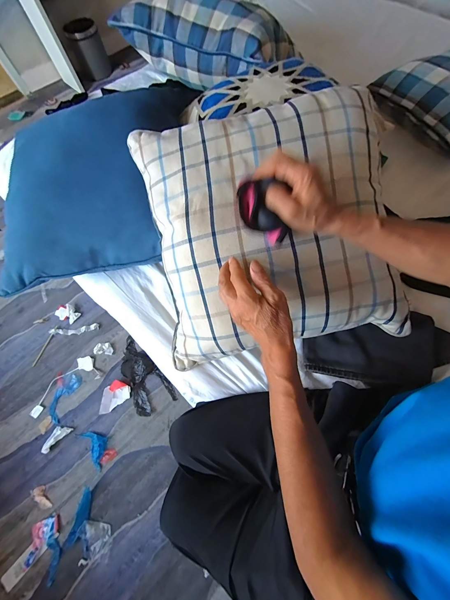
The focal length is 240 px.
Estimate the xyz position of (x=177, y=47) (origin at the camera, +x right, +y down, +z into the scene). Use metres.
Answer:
(-0.132, -0.704, 0.658)

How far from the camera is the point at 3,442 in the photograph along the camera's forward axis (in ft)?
2.84

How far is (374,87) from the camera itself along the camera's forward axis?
2.237ft

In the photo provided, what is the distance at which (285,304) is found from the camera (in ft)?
0.98

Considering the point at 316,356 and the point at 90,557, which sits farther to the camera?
the point at 90,557

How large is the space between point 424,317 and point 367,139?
0.35 metres

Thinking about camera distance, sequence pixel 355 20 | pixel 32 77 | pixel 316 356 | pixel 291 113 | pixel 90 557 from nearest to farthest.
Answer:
pixel 291 113
pixel 316 356
pixel 90 557
pixel 355 20
pixel 32 77

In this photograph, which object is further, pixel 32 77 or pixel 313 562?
pixel 32 77

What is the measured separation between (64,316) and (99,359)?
0.859 feet

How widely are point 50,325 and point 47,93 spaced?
150.5 cm

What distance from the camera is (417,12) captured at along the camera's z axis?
0.94m

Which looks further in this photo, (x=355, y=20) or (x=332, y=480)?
(x=355, y=20)

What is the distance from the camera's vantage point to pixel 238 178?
0.38 m

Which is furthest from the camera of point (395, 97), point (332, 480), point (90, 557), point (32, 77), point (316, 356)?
point (32, 77)

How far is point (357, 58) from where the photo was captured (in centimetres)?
99.7

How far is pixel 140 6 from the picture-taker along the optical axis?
24.52 inches

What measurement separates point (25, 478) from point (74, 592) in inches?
14.62

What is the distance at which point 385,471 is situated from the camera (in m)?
0.24

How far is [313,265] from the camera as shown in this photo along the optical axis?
381mm

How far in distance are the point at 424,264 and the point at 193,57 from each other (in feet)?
2.62

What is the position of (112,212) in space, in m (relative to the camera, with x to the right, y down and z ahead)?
(-0.234, -0.182, 0.493)

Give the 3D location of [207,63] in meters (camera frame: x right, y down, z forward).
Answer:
(-0.050, -0.659, 0.660)

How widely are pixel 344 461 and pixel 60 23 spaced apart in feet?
7.18
